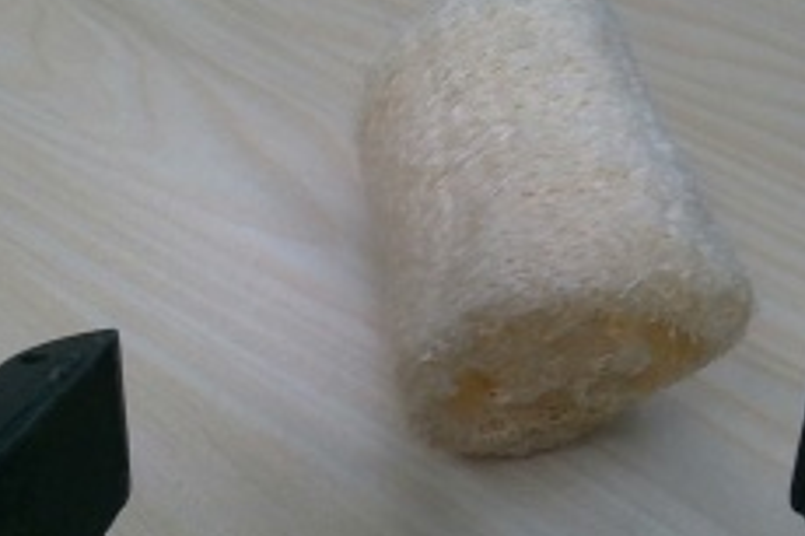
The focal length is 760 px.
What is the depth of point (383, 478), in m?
0.159
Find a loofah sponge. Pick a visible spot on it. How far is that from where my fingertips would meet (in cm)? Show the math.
Where the fingertips would meet: at (444, 352), depth ≈ 11.2 cm
Loofah sponge: at (568, 289), depth ≈ 11.3 cm
Forward = object depth - fingertip depth = 11.3 - 11.2 = 0.1 cm
Right of the fingertips ≈ 1.9 cm
Down from the fingertips ≈ -0.9 cm
Straight-line distance = √(forward² + right² + down²) = √(0.1² + 1.9² + (-0.9)²) = 2.1 cm
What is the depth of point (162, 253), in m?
0.185
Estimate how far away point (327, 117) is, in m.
0.208
